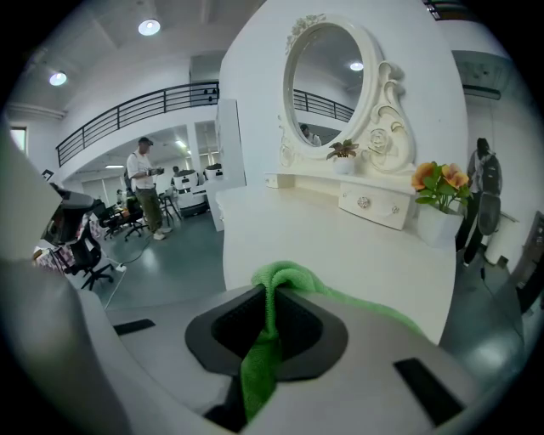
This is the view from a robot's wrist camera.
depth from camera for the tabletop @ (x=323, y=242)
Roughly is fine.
around 21 centimeters
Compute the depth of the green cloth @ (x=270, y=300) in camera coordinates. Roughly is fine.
around 10 centimeters
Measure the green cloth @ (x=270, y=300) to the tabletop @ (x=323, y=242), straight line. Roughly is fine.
around 15 centimeters
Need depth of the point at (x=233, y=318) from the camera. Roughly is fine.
around 6 centimeters
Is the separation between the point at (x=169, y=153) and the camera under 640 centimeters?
yes
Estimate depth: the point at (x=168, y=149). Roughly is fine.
around 301 centimeters
